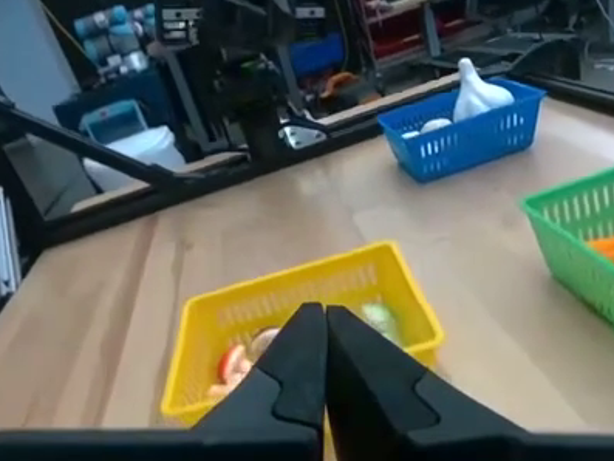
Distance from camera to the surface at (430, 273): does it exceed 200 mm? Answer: yes
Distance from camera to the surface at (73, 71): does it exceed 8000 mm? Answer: no
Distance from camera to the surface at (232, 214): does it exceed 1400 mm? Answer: no
